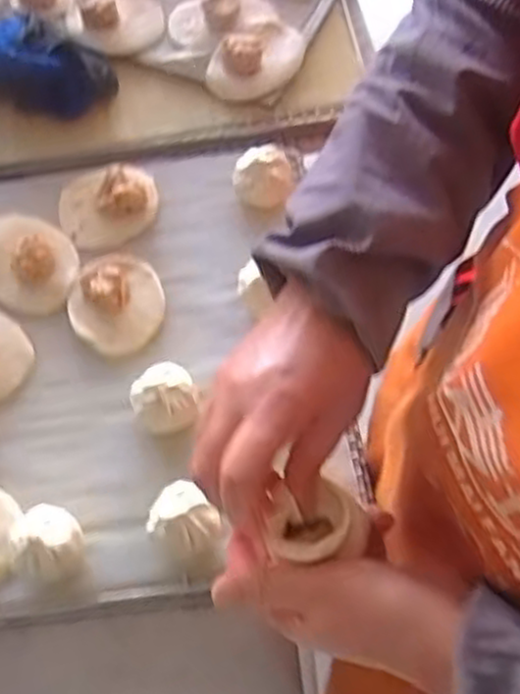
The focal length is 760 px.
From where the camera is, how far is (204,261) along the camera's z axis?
0.705 meters

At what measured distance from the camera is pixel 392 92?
0.402 m

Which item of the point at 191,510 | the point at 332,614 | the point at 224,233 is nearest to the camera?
the point at 332,614

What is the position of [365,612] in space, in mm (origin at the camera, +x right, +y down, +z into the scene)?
(48, 122, 362)

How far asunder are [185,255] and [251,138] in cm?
14.8

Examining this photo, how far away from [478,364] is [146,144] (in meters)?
0.515

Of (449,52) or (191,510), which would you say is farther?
(191,510)

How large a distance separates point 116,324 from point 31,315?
0.270 feet

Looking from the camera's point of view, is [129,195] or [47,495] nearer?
[47,495]

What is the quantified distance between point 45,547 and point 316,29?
1.897 feet

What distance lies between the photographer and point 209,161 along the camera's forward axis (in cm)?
74.8

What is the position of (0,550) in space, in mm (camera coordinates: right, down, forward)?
(-201, 156, 591)

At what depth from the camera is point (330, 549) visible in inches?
15.03

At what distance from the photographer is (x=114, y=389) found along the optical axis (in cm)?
66.3

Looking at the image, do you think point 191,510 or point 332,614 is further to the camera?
point 191,510

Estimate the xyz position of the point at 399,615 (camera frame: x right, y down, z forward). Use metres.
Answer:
(0.063, 0.121, 0.357)

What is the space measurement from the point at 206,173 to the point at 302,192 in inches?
13.90

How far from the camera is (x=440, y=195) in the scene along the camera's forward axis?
385 millimetres

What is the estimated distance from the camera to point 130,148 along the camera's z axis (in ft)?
2.472

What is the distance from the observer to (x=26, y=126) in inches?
29.61

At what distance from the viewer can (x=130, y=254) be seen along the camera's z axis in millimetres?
700

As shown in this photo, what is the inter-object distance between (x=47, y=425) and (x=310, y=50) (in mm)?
457

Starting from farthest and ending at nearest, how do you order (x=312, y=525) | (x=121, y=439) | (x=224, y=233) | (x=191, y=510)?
(x=224, y=233) > (x=121, y=439) > (x=191, y=510) > (x=312, y=525)
